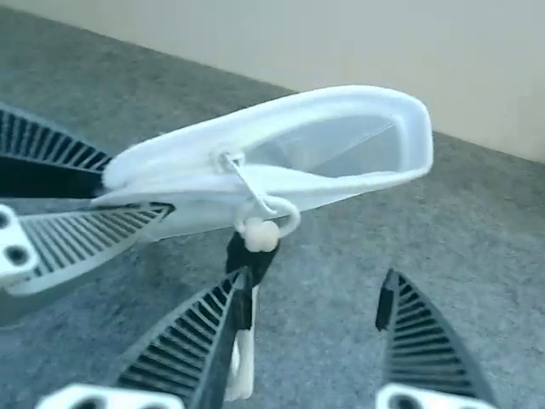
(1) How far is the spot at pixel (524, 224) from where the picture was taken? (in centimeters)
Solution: 40.4 centimeters
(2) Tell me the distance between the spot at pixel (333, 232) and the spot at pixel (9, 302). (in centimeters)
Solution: 26.5 centimeters
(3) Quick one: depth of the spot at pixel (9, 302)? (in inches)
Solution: 4.1 inches
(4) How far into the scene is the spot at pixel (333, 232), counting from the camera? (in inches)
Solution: 13.4 inches
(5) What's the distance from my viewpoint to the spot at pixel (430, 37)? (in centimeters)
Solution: 45.1 centimeters
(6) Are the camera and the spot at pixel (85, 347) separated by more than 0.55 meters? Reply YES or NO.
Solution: NO
